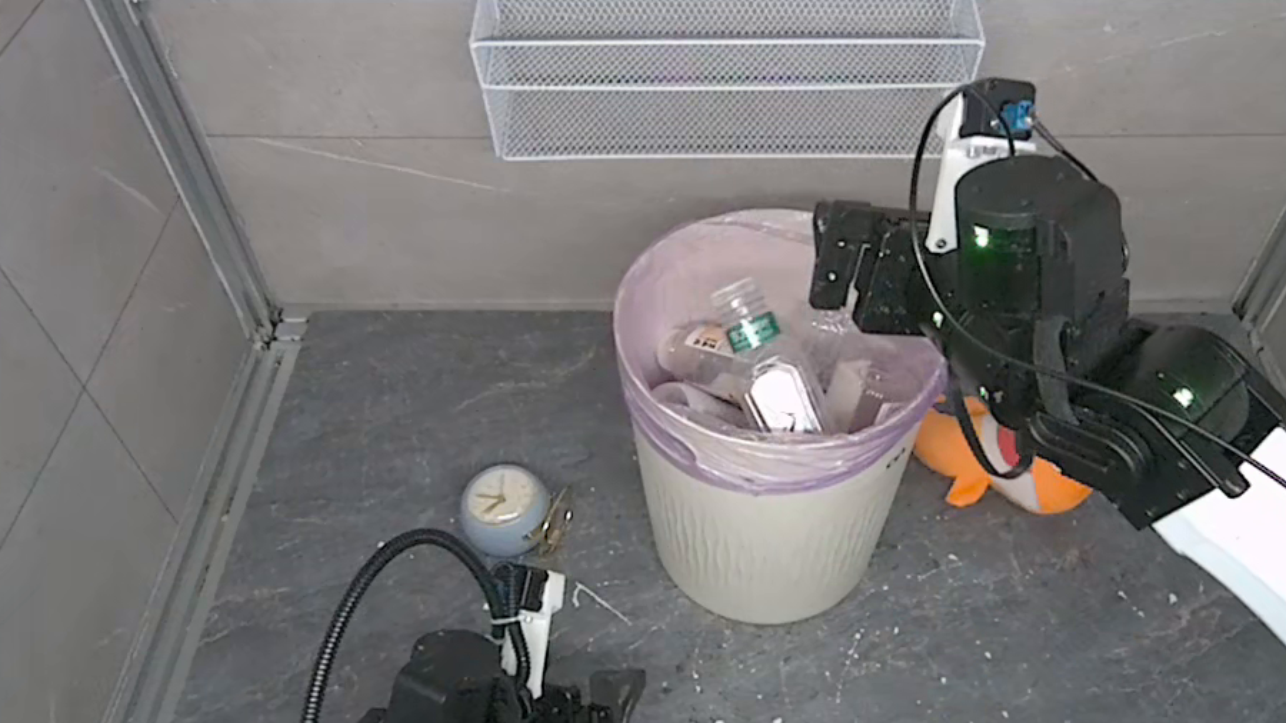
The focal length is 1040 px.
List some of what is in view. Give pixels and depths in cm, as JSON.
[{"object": "cream ribbed trash bin", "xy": [816, 546], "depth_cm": 85.2}, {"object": "white wire mesh basket", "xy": [590, 77], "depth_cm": 95.2}]
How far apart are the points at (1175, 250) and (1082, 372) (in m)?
0.831
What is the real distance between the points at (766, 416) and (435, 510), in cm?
43.4
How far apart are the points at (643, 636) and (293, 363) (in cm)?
54.4
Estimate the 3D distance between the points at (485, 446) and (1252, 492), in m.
0.816
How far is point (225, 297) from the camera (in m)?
1.209
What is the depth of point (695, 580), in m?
0.989
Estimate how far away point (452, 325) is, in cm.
121.3
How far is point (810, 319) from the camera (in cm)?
90.4
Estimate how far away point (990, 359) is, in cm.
50.1
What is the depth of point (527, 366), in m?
1.184
